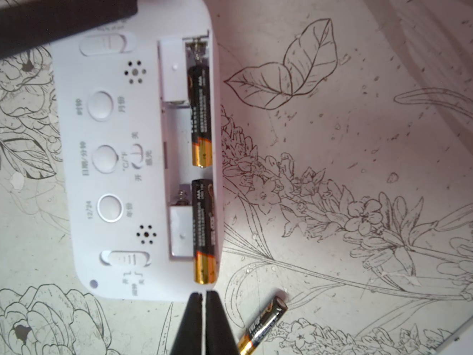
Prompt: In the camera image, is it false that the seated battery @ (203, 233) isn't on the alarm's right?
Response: Yes

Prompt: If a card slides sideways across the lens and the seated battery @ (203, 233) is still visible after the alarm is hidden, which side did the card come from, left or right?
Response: Left

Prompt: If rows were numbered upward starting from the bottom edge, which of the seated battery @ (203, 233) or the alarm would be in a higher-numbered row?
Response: The alarm

